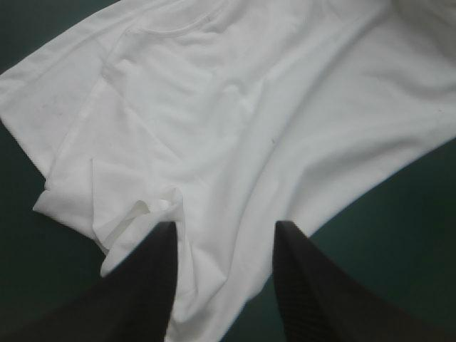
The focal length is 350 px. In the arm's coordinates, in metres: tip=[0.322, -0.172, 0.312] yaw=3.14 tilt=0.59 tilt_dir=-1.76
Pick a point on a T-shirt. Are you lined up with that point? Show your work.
T-shirt: pixel (235, 107)
Where the gripper would land: (199, 235)
Error right in the image ≈ 0.041 m
Error up in the image ≈ 0.133 m
Image right, in the arm's axes = (cos(yaw), sin(yaw)) = (cos(3.14), sin(3.14)) = (-1.000, 0.002)
Image up, in the arm's axes = (-sin(yaw), cos(yaw)) = (-0.002, -1.000)
Move = error right × image right + error up × image up = 0.041 × (-1.000, 0.002) + 0.133 × (-0.002, -1.000) = (-0.041, -0.133) m
Target = tip + move = (0.322, -0.172) + (-0.041, -0.133) = (0.281, -0.305) m
Distance to move = √((-0.041)² + (-0.133)²) = 0.139 m
Lined up (within 0.02 m)? 0.139 ≥ 0.02, so no
